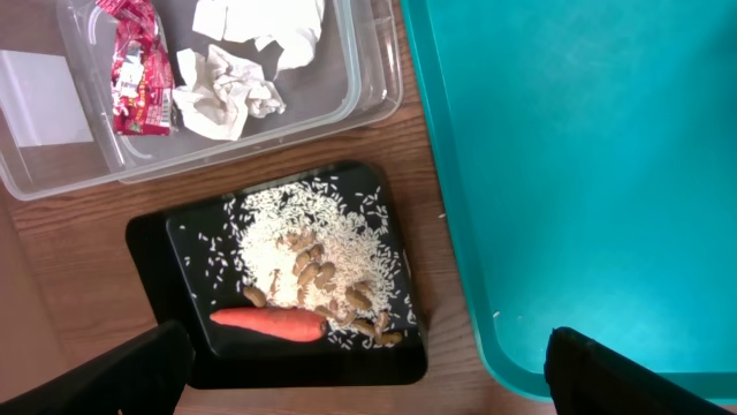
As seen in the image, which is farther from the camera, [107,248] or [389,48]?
[107,248]

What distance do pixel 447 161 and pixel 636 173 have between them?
0.410ft

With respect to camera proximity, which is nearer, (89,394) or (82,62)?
(89,394)

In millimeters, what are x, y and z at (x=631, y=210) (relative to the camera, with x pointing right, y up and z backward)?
(180, -1, -255)

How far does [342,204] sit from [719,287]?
0.274m

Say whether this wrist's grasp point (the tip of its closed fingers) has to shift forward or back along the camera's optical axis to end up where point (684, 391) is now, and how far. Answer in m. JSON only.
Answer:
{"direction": "back", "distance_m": 0.032}

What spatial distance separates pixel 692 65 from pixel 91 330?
66.5 centimetres

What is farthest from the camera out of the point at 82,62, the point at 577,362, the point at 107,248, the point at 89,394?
the point at 107,248

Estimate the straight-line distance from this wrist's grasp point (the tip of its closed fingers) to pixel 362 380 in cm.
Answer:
26.0

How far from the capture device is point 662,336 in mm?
267

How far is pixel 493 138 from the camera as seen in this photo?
27.2 centimetres

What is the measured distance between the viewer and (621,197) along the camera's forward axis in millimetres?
255

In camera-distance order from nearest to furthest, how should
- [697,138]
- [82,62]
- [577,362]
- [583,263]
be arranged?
[577,362] < [697,138] < [583,263] < [82,62]

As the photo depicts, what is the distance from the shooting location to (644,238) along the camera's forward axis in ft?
0.840

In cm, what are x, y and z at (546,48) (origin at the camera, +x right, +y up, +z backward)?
(11.8, 10.6, -24.8)

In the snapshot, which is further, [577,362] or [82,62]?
[82,62]

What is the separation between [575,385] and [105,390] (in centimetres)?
9.5

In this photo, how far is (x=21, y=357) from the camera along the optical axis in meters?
0.546

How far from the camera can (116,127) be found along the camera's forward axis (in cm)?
33.9

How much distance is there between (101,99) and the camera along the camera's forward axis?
14.34 inches

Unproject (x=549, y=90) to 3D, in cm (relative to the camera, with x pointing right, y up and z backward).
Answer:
(12.3, 8.0, -25.3)

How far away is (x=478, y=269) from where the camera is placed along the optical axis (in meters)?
0.296

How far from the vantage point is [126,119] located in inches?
13.25

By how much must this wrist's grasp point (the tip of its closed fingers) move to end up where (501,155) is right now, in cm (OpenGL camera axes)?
(9.7, 7.3, -17.8)

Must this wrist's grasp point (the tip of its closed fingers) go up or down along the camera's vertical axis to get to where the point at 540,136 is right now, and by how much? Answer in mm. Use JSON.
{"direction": "up", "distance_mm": 84}

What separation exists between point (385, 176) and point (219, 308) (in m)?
0.234

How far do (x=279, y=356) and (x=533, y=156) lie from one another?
12.09 inches
